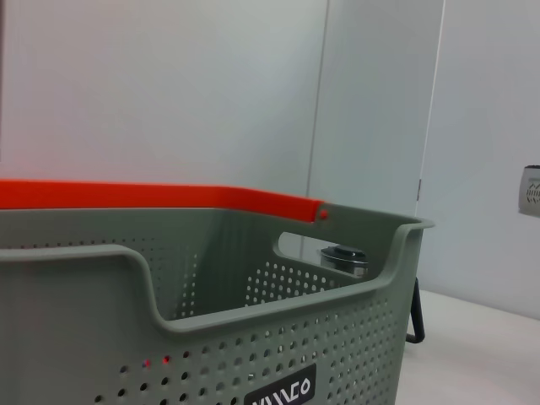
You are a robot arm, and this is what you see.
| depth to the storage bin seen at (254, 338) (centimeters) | 26.1 |
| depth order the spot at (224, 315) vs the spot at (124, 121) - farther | spot at (124, 121) |
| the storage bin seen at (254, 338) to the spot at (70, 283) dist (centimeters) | 10.5 |
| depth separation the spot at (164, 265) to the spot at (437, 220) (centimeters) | 44.8 |
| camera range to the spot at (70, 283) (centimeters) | 18.9 |
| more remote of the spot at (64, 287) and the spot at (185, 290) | spot at (185, 290) |
